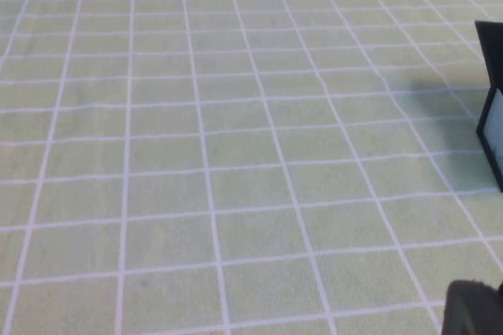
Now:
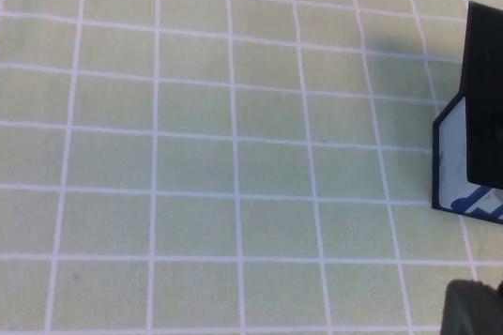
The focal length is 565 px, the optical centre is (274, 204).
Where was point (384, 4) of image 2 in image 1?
[398, 61]
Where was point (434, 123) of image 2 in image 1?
[476, 131]
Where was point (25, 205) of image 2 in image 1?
[88, 235]
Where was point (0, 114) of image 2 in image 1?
[61, 173]
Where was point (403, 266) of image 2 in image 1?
[489, 242]
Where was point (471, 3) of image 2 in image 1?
[480, 22]
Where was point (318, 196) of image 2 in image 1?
[378, 197]
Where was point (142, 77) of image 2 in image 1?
[188, 133]
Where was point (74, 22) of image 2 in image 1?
[123, 107]
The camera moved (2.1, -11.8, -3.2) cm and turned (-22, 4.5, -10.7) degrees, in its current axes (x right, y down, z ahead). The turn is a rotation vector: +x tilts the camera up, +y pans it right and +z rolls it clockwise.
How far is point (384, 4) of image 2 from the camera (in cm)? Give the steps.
Match in image 1: (398, 61)
Lens distortion: small
With the camera's turn undone = (398, 61) rotated by (22, -4.5, 10.7) degrees = (422, -174)
Disparity in y = -174 − 4 = -178 px
Pixels from centre = -174 − 204 = -378 px
Depth = (focal length × move down − pixels from centre × move ahead) / disparity = (565 × (-11.8) − (-378) × (-3.2)) / (-178) = (-6667 − 1209.6) / (-178) = -7876.6 / (-178) = 44.3 cm
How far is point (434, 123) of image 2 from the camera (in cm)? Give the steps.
Match in image 1: (476, 131)
Lens distortion: small
With the camera's turn undone = (476, 131) rotated by (22, -4.5, 10.7) degrees = (480, -66)
Disparity in y = -66 − 123 = -189 px
Pixels from centre = -66 − 204 = -270 px
Depth = (focal length × move down − pixels from centre × move ahead) / disparity = (565 × (-11.8) − (-270) × (-3.2)) / (-189) = (-6667 − 864) / (-189) = -7531 / (-189) = 39.8 cm
